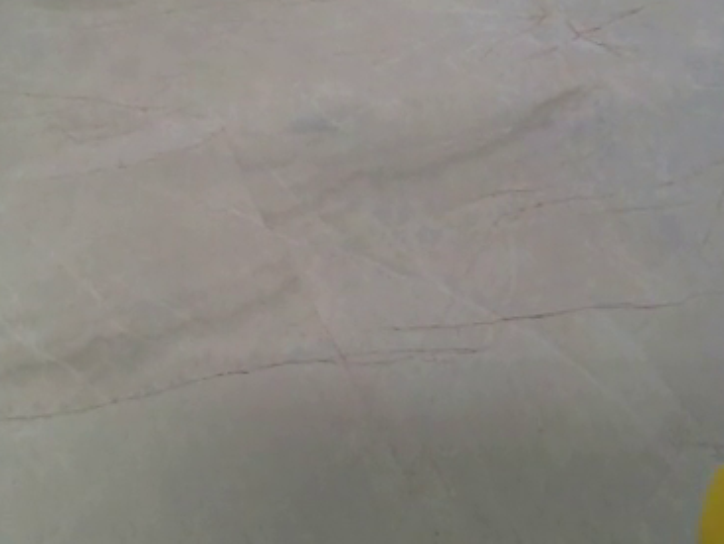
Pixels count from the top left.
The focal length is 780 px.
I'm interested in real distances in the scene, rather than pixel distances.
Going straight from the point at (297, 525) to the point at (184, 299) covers 63 millimeters.
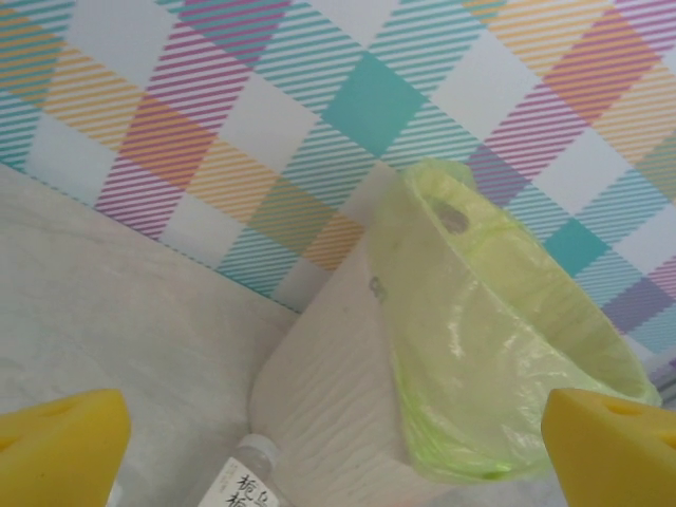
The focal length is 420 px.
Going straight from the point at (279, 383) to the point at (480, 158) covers 351 millimeters.
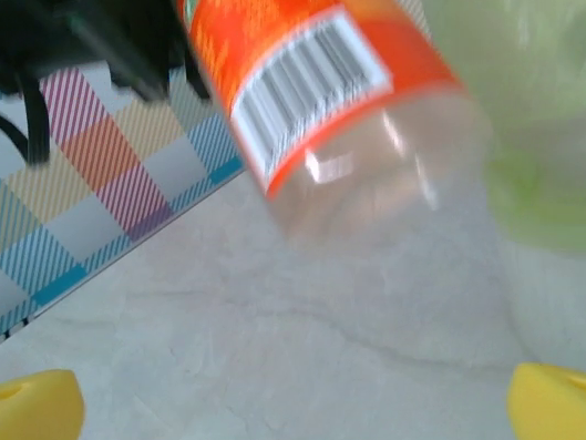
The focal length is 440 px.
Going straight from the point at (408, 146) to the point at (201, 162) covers 701 millimeters.
